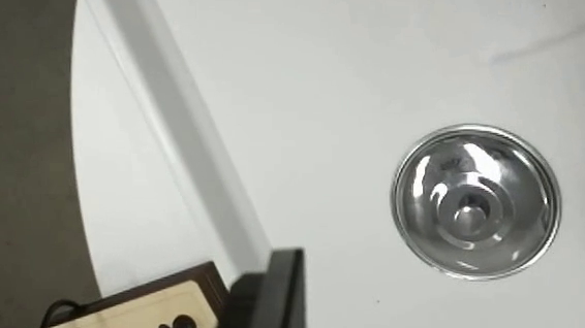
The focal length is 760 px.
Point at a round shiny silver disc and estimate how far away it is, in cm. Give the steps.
Position in the image: (475, 196)
Edge pixels: (392, 202), (559, 202)
Size in pixels = 559 − 392 = 167 px
Physical size ≈ 9.2 cm
Distance from the camera = focal length × physical size ÷ size in pixels = 760 × 9.2 ÷ 167 = 41.9 cm
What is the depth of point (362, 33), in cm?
39.9
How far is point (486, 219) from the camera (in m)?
0.420
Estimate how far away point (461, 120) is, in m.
0.404
